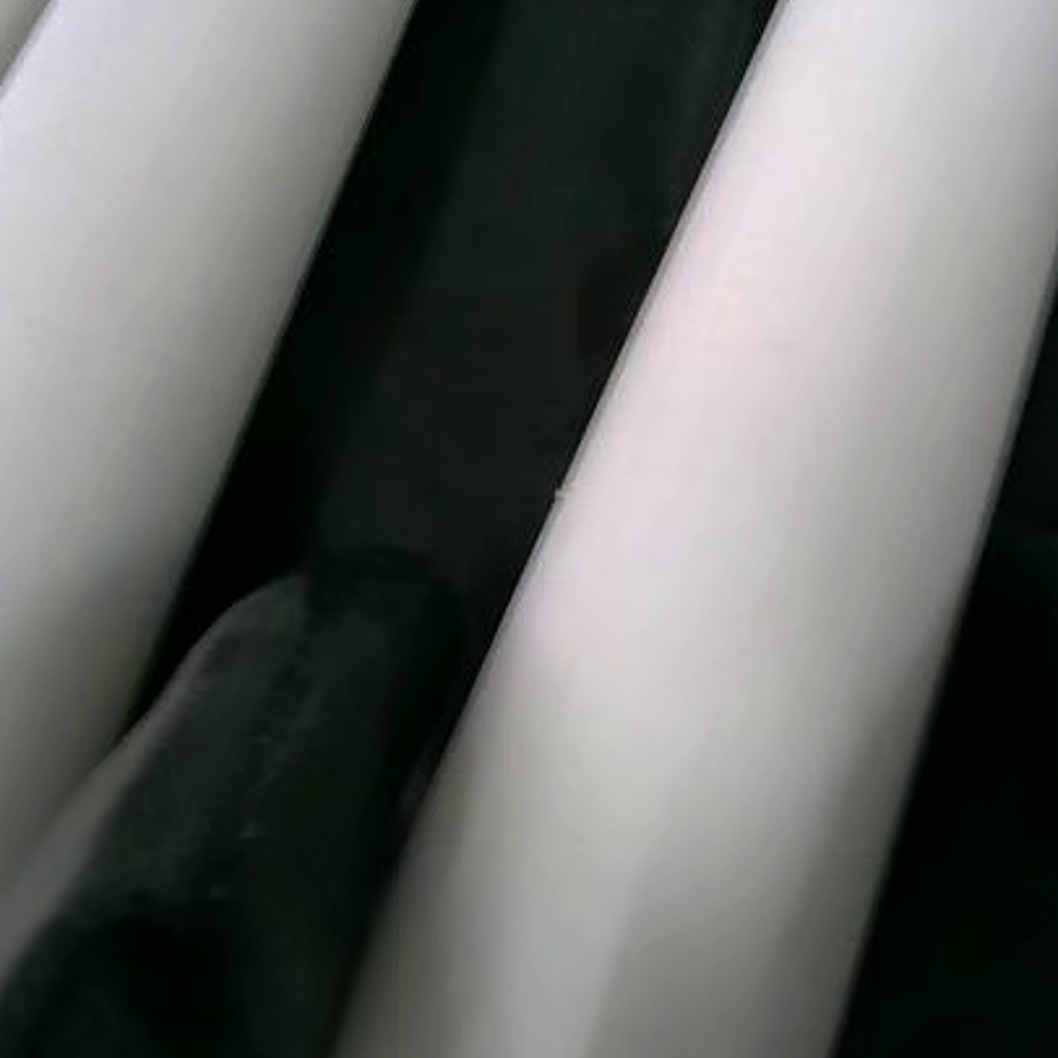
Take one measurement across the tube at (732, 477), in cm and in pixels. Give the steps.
Physical size ~ 3.3 cm
Opposite edges: (590, 434), (974, 550)
Apparent size = sqrt((974 - 590)**2 + (550 - 434)**2) = 401 px
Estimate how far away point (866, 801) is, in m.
0.077
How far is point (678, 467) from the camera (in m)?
0.084
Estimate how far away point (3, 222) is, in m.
0.087
